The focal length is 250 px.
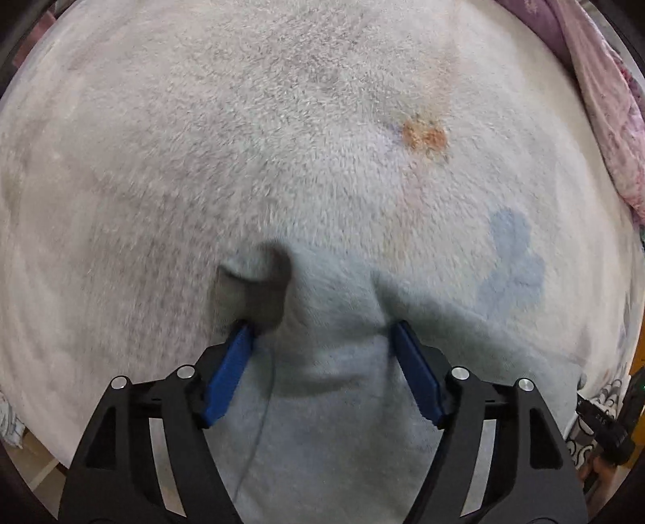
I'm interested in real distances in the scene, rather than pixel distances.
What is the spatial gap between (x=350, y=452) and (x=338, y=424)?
0.03 meters

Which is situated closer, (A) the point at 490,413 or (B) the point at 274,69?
(A) the point at 490,413

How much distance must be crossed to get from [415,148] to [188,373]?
0.17 m

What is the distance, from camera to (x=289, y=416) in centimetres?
12.1

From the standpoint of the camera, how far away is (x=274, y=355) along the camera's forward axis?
127 mm

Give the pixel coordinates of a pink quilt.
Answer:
(605,121)

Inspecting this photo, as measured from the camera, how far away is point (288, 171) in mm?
135

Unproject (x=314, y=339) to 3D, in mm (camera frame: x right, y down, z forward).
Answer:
(-4, 41, 123)

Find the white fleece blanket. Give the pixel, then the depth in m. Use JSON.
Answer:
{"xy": [282, 121], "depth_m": 0.133}

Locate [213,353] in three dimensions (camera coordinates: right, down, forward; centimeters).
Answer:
(-4.4, 3.8, 8.8)

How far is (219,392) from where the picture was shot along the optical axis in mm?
74

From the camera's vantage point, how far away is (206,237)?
13.0 cm

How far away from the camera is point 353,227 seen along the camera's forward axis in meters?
0.14

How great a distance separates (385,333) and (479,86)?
23.2cm

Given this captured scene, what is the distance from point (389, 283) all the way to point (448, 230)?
58 mm

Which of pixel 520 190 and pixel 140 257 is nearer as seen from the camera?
pixel 140 257

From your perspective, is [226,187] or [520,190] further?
[520,190]

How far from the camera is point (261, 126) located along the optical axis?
13.1 centimetres

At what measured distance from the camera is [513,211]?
0.517 feet
